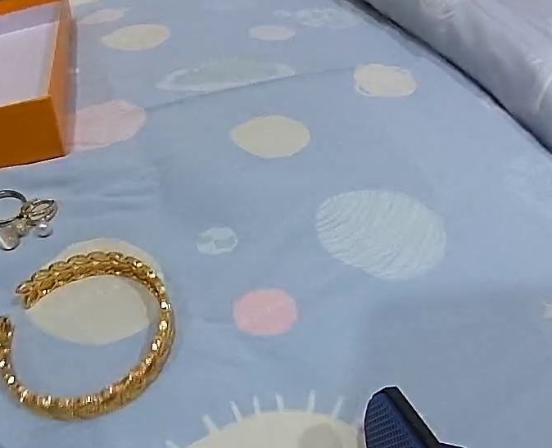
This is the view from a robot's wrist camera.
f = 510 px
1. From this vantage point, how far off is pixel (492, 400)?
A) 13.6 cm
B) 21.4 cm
A) 13.6 cm
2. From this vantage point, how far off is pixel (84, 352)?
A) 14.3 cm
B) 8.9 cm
A) 14.3 cm
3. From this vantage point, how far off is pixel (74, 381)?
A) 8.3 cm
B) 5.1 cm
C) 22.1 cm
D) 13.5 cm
D) 13.5 cm
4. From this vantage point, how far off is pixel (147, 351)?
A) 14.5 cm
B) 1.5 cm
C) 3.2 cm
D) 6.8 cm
A) 14.5 cm
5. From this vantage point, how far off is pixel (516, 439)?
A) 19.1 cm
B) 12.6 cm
B) 12.6 cm
